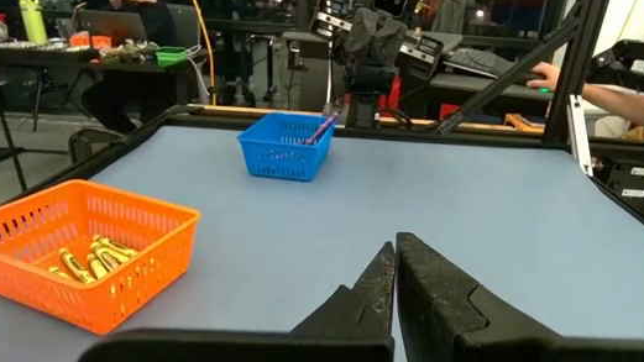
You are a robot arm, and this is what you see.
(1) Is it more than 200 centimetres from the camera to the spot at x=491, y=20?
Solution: yes
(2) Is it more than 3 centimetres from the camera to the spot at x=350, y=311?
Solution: yes
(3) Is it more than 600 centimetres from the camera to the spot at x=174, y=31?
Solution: no
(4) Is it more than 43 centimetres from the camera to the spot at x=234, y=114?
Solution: yes
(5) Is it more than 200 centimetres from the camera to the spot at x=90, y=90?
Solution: yes
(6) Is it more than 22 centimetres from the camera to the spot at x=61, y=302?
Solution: yes
